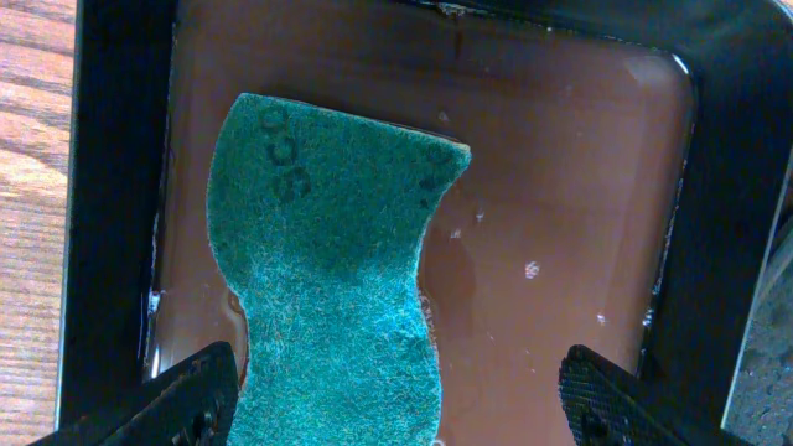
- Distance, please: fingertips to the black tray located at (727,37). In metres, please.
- 0.13 m
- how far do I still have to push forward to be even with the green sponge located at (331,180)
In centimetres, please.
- 4 cm
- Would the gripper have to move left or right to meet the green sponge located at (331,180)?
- left
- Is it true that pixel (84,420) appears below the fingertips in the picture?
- yes
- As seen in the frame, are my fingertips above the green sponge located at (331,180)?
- no
